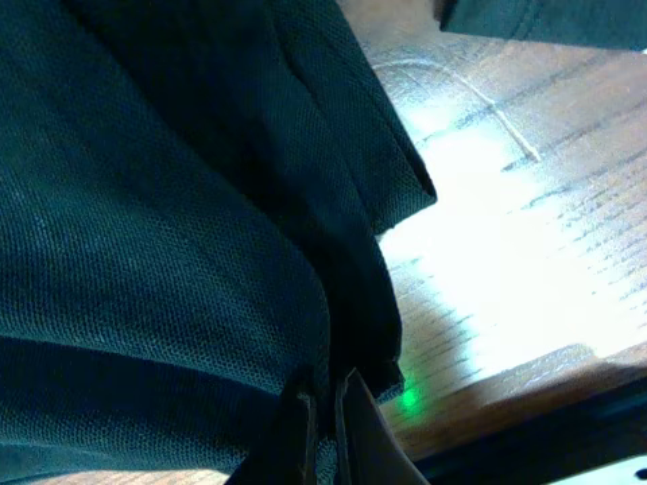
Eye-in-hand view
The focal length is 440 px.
Q1. Guess how far point 309,225 is from the lens. [centimeters] Roughly is fine. Number only.
A1. 12

Q2. Of point 572,173 and point 115,115, which one is farther from the camera?
A2. point 572,173

Q3. Report the depth value at point 186,53. [centimeters] Roughly is fine. Number only.
A3. 10

Q4. Distance from point 115,115 to point 370,260 in centimeters? Roughly is fine. Number only.
A4. 8

